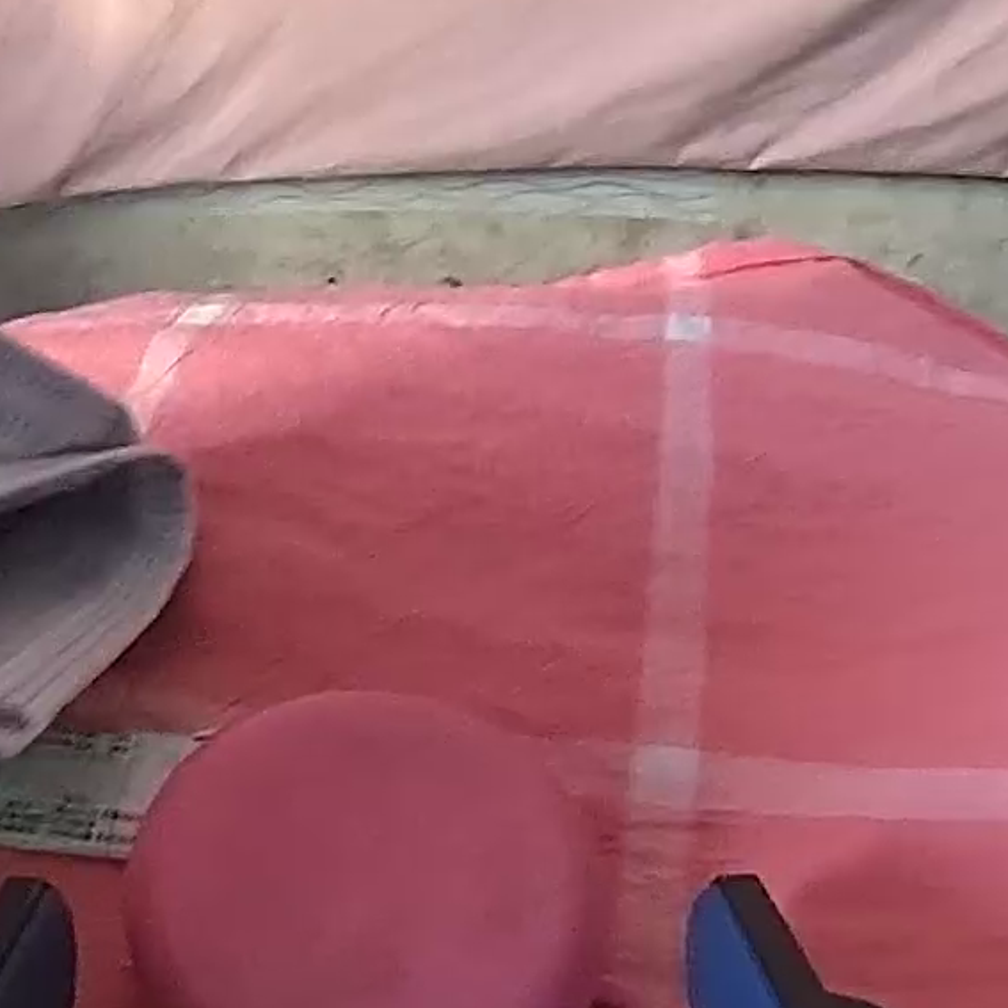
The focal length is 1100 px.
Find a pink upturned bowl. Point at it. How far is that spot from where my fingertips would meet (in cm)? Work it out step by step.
Where the fingertips would meet: pixel (377, 924), depth ~ 12.9 cm
Pink upturned bowl: pixel (363, 925), depth ~ 10.9 cm
Ahead = object depth - fingertip depth = 10.9 - 12.9 = -2.0 cm
Right of the fingertips ~ -0.2 cm
Down from the fingertips ~ -0.6 cm
Straight-line distance = sqrt(ahead**2 + right**2 + down**2) = sqrt((-2.0)**2 + (-0.2)**2 + (-0.6)**2) = 2.1 cm
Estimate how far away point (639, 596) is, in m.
0.163
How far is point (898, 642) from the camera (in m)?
0.150
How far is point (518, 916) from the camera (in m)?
0.109
